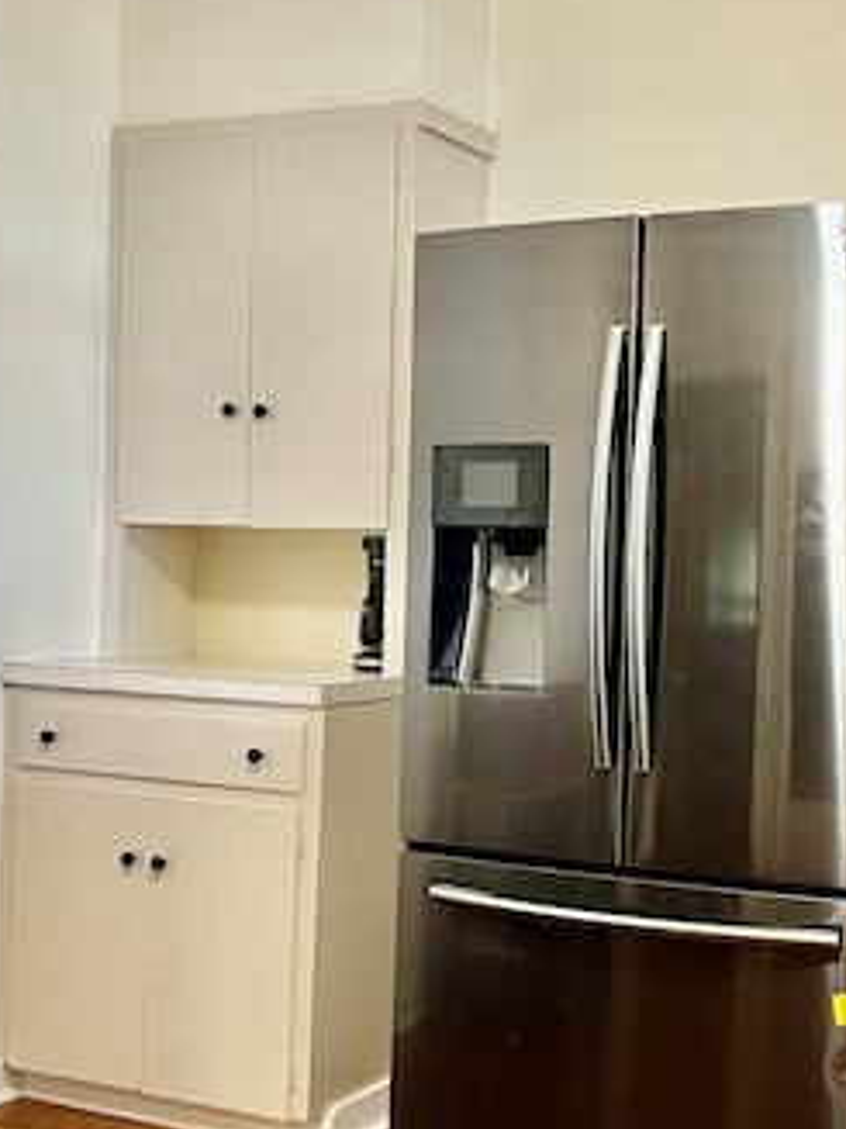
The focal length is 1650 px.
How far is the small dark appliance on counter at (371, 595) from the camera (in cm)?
356.1
